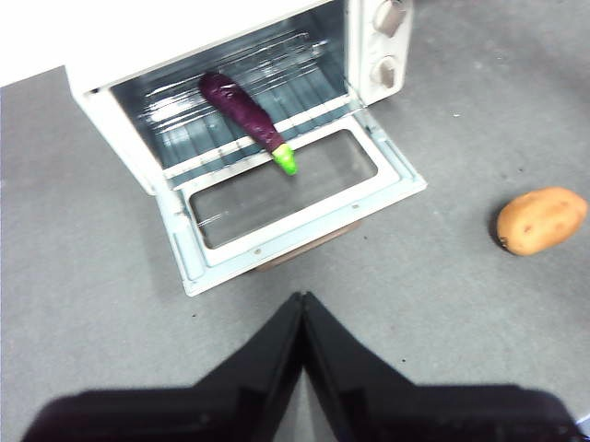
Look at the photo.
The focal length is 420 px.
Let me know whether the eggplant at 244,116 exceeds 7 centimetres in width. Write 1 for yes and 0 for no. 0
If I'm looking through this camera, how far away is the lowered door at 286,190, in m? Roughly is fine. 0.55 metres
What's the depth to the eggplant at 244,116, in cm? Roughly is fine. 46 centimetres
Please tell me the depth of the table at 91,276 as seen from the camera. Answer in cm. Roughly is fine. 52 centimetres
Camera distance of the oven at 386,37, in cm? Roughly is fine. 48 centimetres
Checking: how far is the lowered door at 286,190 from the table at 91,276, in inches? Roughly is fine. 10 inches
